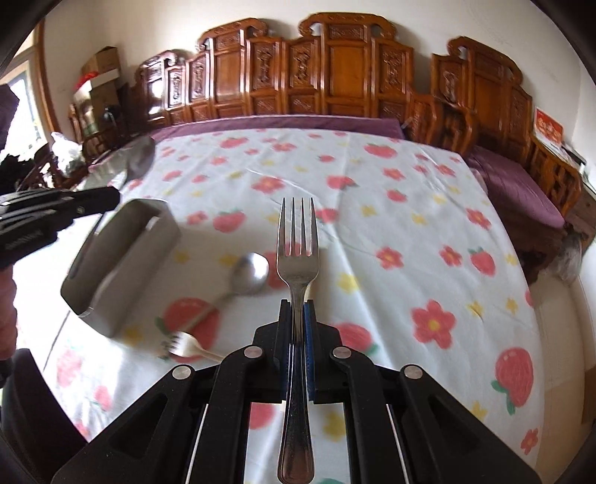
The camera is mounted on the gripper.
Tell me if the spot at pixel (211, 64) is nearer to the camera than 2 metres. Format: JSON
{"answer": true}

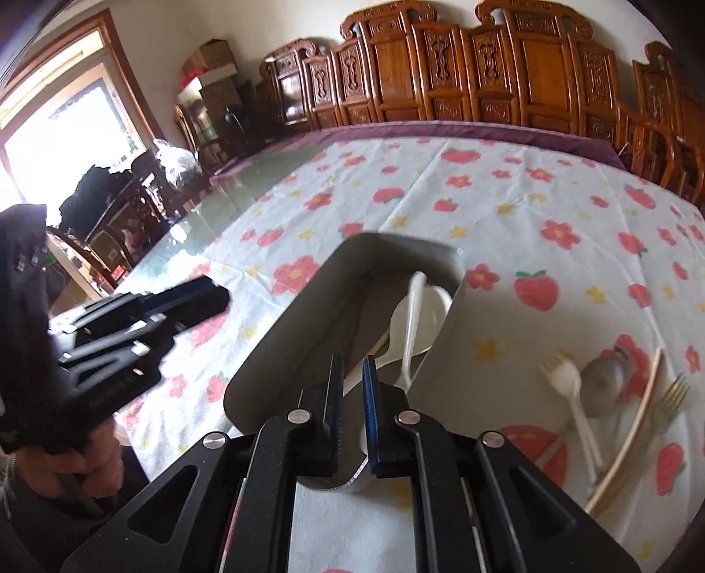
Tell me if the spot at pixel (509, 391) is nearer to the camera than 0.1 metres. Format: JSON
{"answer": false}

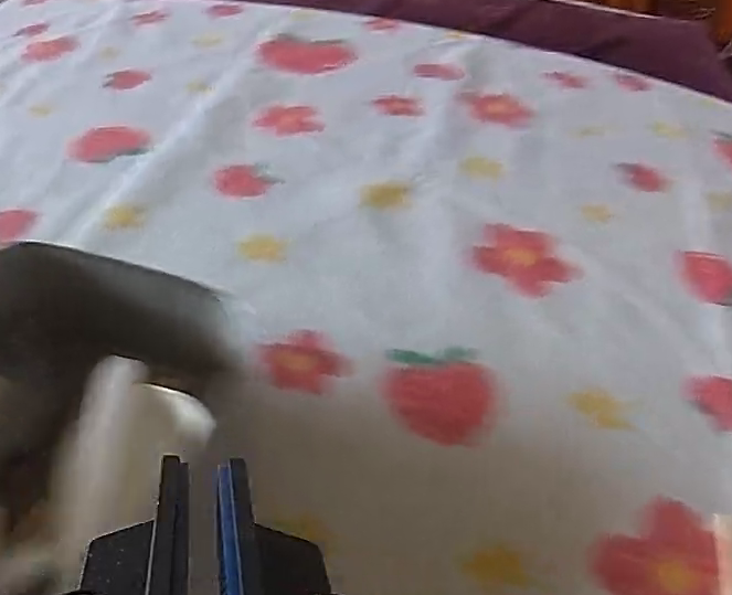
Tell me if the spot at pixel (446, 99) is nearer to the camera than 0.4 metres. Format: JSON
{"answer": false}

